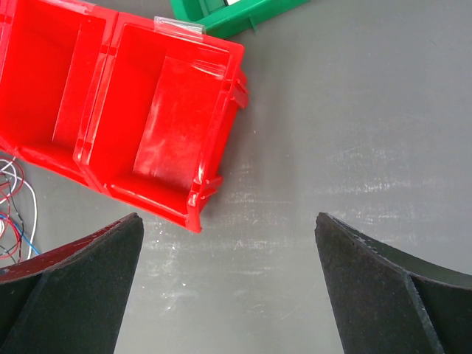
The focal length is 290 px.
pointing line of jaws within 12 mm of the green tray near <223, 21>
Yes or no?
No.

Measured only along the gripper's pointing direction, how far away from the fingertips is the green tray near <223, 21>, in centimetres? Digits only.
18.6

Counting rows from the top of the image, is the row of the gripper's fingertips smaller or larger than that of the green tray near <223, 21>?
Larger.

